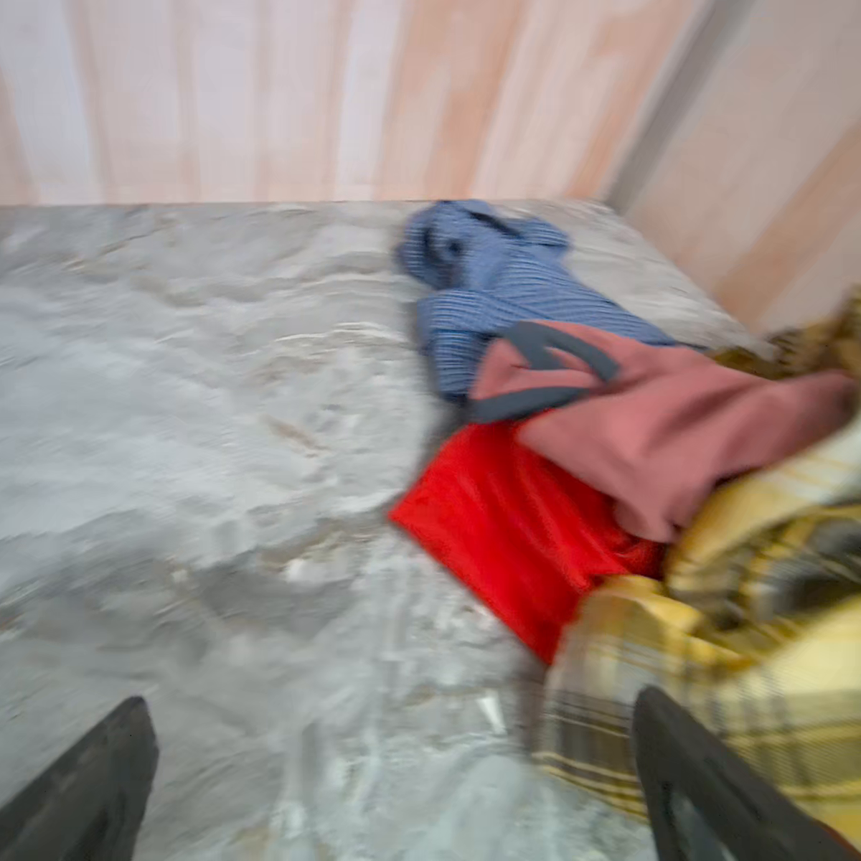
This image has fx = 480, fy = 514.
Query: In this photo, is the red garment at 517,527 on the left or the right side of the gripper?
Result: right
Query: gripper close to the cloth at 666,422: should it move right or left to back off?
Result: left
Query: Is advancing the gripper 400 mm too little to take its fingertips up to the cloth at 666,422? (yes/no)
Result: no
